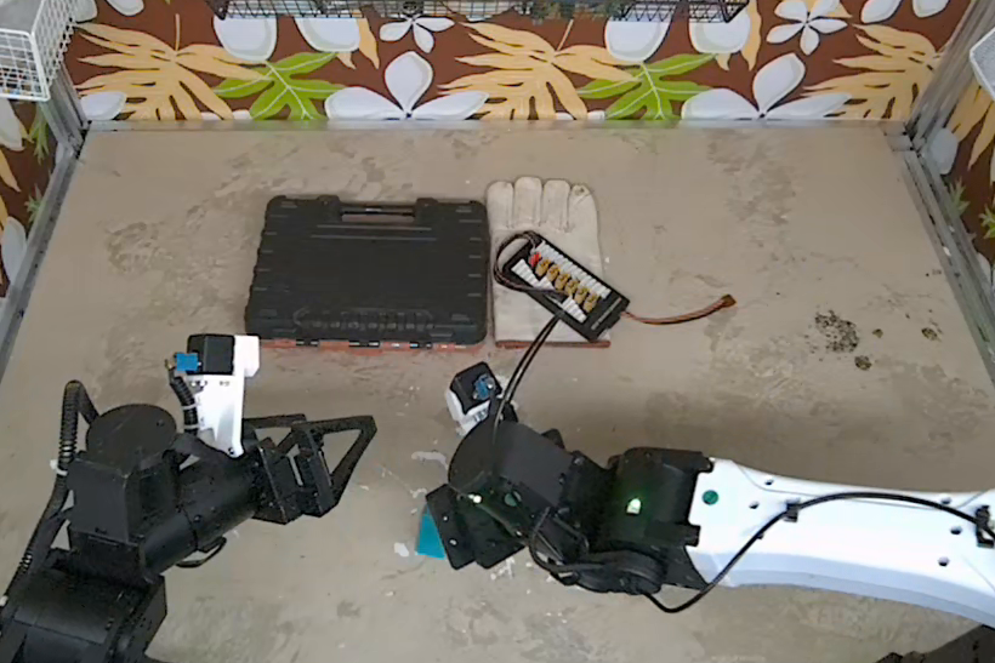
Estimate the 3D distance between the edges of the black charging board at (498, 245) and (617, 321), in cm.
16.7
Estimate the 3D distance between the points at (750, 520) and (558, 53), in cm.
76.7
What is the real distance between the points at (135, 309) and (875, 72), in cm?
100.3
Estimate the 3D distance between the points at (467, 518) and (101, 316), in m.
0.57
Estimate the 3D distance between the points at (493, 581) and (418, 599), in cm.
7.4
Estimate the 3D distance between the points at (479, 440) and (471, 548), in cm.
12.8
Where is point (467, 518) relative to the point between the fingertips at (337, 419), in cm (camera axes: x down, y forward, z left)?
6.3, -5.5, -10.7
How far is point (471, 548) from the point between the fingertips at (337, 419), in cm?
15.0
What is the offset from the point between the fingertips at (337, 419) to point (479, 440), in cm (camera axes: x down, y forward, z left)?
-1.6, -13.1, -11.4
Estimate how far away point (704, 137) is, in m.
1.22
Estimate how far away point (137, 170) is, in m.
1.19
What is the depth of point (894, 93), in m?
1.24
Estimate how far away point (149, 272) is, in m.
1.08
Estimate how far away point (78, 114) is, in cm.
124.1
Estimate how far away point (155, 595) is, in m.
0.57
